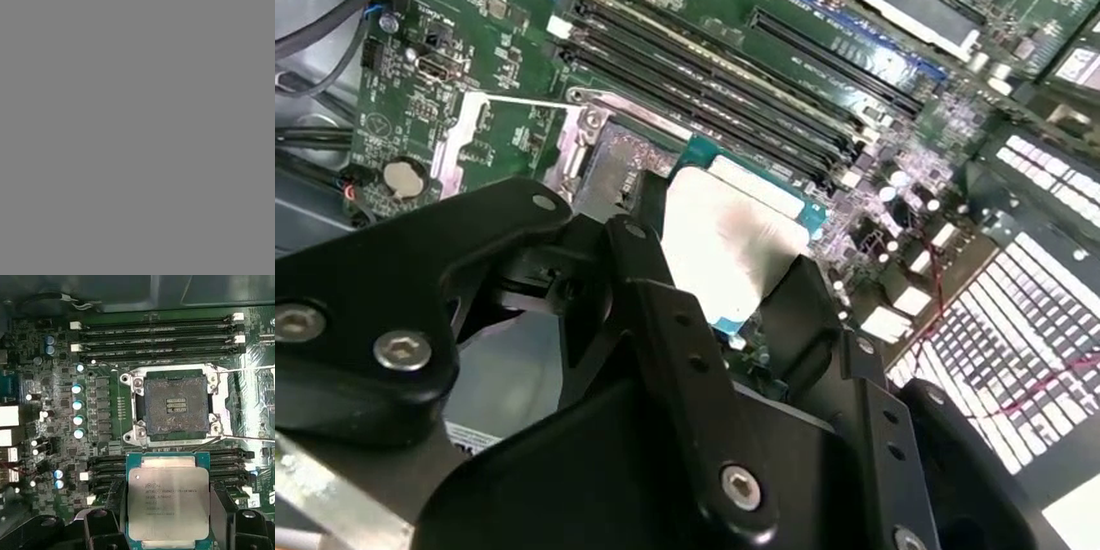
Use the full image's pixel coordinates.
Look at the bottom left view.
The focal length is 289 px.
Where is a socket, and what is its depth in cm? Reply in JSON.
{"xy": [174, 405], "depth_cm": 27.0}
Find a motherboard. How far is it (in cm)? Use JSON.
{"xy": [30, 347], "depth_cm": 27.3}
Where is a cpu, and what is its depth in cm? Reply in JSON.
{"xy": [168, 496], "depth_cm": 15.1}
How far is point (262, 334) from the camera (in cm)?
27.6
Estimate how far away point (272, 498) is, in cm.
27.1
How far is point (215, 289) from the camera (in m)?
0.228
